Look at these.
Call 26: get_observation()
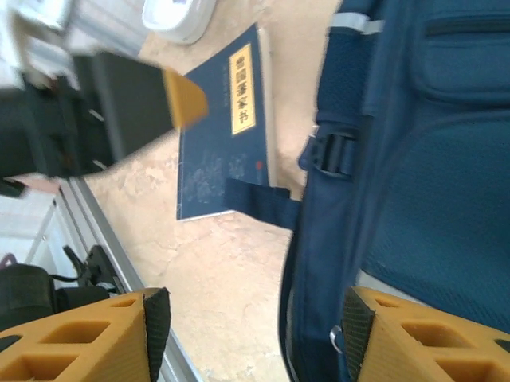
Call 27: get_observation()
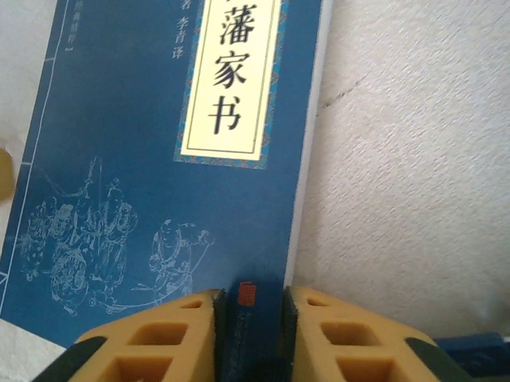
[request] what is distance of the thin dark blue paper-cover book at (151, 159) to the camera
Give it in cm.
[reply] about 10.6 centimetres
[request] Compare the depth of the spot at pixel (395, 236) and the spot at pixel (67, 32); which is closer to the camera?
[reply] the spot at pixel (395, 236)
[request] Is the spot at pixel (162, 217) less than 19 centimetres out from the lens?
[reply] yes
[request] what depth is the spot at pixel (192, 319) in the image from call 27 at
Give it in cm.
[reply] about 7.2 centimetres
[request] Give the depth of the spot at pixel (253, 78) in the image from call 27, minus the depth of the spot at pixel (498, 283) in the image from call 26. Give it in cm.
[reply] -4.0 centimetres
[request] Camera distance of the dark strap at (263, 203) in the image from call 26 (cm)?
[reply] about 24.5 centimetres
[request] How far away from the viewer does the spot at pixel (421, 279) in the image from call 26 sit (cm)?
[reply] about 15.3 centimetres
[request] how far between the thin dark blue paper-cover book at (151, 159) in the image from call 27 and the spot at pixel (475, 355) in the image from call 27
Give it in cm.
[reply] about 10.5 centimetres
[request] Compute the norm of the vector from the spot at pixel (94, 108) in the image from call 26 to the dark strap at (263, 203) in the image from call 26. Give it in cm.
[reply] about 13.7 centimetres
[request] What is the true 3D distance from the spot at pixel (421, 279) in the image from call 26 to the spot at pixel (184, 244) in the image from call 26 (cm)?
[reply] about 25.4 centimetres
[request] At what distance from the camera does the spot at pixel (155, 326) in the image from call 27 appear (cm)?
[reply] about 7.1 centimetres
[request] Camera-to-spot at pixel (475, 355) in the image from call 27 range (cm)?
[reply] about 7.1 centimetres
